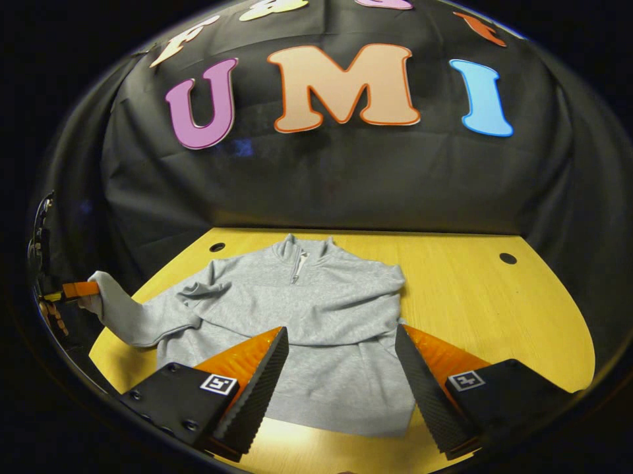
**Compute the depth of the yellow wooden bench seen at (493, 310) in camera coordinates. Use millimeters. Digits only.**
279

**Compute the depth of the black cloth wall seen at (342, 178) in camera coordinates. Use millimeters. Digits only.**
544

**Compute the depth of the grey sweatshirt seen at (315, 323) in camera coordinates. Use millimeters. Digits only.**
310

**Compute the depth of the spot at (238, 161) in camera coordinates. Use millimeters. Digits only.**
561

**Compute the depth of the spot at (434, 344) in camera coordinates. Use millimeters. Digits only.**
97

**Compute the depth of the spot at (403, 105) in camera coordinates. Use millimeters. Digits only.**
401

